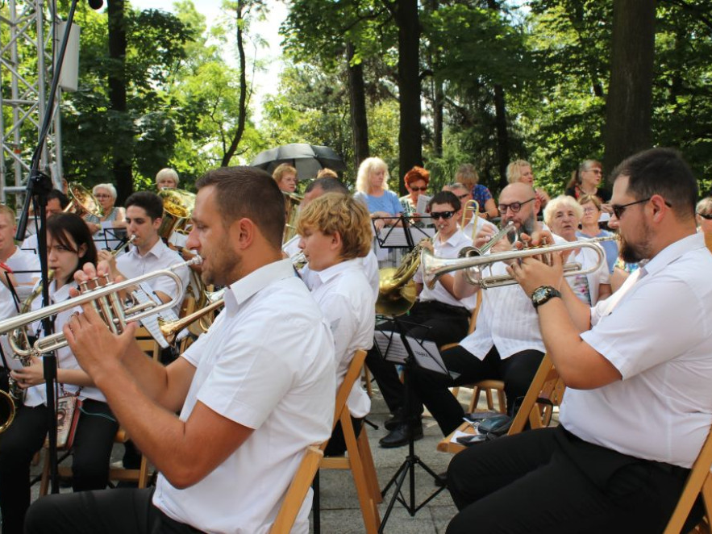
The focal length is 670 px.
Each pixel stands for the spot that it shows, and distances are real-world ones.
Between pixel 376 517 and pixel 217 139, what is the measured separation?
2654 centimetres

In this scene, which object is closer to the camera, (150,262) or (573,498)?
(573,498)

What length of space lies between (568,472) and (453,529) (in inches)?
18.2

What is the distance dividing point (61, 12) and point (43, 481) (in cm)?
1475

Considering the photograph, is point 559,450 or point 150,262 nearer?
point 559,450

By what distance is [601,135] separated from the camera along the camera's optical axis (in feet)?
50.3

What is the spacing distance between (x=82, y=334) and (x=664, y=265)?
1967 mm

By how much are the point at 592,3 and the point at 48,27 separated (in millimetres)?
11716

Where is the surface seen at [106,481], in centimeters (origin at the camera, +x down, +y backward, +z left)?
(105, -326, 122)

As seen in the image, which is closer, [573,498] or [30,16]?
[573,498]

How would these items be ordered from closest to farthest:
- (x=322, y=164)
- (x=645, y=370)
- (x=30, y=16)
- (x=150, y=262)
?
(x=645, y=370) < (x=150, y=262) < (x=30, y=16) < (x=322, y=164)

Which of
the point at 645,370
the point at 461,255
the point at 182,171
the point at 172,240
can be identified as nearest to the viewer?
the point at 645,370

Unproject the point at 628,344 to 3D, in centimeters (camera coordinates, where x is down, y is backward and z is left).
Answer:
(25, -220, -89)

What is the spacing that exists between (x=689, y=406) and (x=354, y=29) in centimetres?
1339

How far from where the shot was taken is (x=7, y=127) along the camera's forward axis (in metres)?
19.8

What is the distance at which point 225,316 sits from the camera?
7.58 feet

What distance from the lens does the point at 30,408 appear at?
3494 mm

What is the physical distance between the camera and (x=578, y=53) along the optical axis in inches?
570

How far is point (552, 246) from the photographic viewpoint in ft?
9.37

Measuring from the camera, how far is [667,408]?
227 cm

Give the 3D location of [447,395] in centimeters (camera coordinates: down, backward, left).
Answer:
(82, -429, -59)

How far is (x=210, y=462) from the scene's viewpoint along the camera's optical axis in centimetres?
185

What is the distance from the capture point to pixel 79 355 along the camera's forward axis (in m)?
2.00
